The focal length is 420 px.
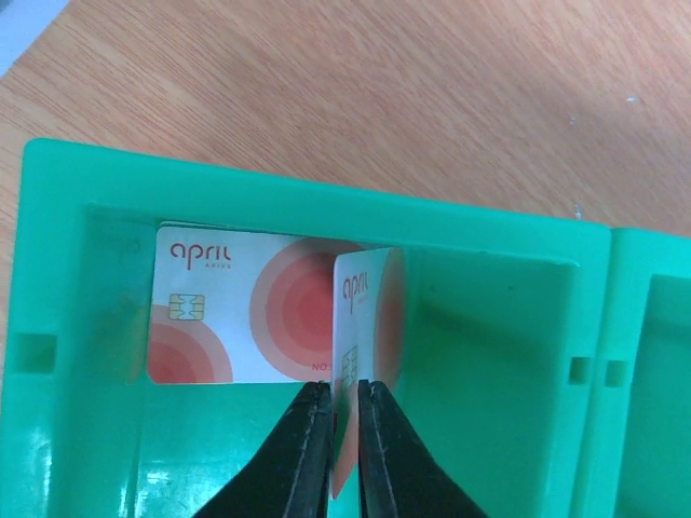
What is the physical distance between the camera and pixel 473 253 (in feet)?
0.299

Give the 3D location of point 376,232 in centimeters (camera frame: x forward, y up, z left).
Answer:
(8.5, 0.5, -0.7)

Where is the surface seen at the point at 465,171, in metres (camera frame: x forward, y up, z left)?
(0.175, 0.035, -0.051)

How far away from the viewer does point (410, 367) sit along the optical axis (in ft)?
0.555

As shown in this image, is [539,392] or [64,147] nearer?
[64,147]

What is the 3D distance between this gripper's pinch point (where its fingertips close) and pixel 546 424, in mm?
49

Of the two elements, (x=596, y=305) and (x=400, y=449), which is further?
(x=596, y=305)

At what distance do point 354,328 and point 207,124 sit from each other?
0.305ft

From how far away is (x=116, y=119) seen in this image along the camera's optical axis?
14.0 cm

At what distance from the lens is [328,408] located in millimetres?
84

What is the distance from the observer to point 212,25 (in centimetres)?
14.5

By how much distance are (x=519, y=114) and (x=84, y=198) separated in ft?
0.557

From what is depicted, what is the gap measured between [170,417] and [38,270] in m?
0.098

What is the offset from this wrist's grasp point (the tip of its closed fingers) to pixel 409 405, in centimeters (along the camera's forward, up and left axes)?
(7.3, -2.6, -2.6)

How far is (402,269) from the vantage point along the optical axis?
0.157 m

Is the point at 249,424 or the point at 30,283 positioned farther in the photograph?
the point at 249,424

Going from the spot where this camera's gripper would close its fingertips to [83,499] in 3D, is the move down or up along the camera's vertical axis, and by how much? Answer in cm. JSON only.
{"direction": "down", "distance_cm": 1.8}

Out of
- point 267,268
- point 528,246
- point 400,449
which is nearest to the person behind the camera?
point 400,449

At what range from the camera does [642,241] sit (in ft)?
0.332

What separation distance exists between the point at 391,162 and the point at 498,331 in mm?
79

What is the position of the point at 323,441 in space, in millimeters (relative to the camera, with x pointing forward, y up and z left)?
(76, -34, 3)

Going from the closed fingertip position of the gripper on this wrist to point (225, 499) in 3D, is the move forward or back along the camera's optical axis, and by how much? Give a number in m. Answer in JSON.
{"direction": "back", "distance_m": 0.043}

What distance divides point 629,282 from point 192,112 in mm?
141

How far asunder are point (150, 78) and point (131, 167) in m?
0.088

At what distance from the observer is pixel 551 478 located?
3.93 inches

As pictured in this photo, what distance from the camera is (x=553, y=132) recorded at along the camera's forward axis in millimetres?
185

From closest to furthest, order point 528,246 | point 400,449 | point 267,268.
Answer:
1. point 400,449
2. point 528,246
3. point 267,268
